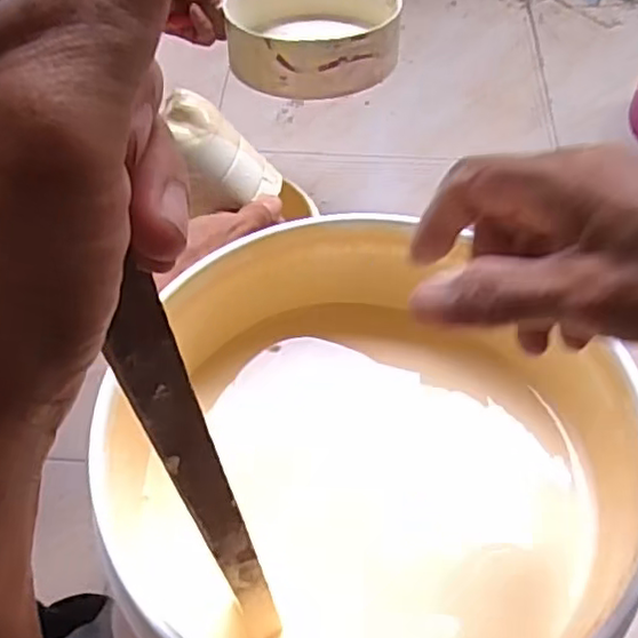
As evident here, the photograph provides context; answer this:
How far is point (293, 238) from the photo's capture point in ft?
1.51

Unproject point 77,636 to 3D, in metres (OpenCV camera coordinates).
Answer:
(-0.056, 0.073, 0.159)

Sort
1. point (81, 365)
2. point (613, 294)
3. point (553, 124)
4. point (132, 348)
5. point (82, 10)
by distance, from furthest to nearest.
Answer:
point (553, 124) > point (613, 294) > point (132, 348) > point (81, 365) > point (82, 10)

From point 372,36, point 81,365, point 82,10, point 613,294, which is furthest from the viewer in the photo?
point 372,36

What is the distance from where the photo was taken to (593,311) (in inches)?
9.62

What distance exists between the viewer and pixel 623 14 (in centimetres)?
118.9

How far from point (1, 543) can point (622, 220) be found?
0.21m

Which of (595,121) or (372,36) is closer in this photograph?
(372,36)

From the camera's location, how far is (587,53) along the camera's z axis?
1.14 metres

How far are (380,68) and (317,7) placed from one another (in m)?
0.13

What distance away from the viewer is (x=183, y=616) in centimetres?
35.9

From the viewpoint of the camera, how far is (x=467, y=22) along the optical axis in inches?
46.96

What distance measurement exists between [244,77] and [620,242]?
1.712 feet

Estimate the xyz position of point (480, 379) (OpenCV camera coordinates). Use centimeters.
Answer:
(10.9, 4.1, 47.5)

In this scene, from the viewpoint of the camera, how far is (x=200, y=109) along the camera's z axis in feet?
1.82

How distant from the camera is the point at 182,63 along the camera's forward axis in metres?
1.02

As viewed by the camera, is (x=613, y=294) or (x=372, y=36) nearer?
(x=613, y=294)

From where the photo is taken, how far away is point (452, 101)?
105.8cm

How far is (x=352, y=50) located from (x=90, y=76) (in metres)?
0.57

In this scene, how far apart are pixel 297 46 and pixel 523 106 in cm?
50.4

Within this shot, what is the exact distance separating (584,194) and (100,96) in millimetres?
179

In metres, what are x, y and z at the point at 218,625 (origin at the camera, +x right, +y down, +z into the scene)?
(-0.053, 0.162, 0.365)

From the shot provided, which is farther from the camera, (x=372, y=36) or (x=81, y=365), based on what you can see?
(x=372, y=36)
